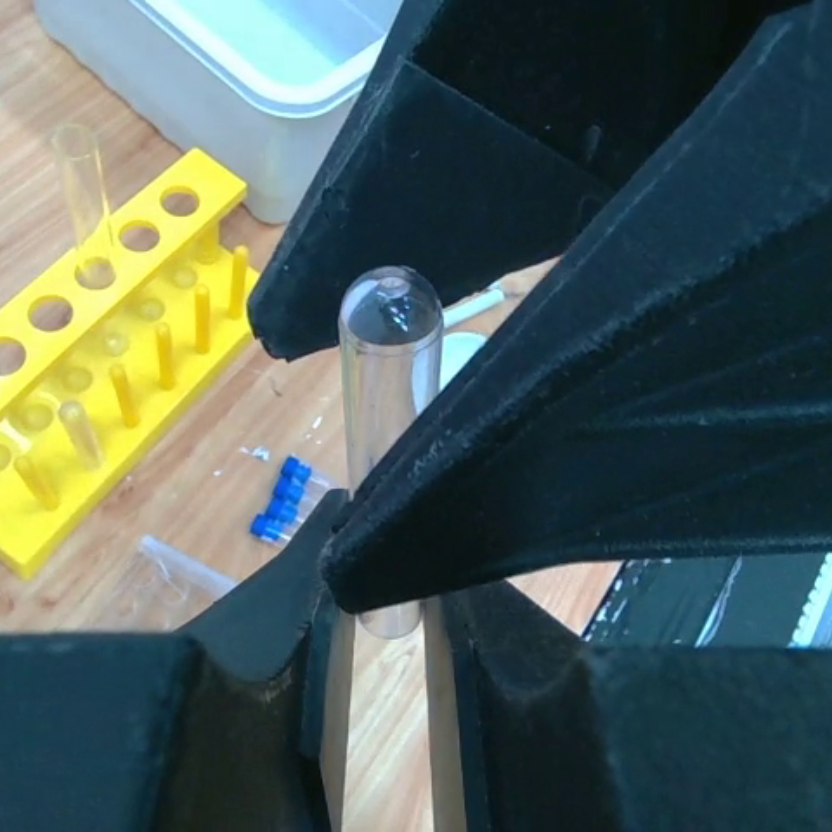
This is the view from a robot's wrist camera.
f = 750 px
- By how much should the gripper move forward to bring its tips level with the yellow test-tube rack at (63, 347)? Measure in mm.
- 179 millimetres.
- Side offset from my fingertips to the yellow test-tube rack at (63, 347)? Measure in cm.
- 16.5 centimetres left, more or less.
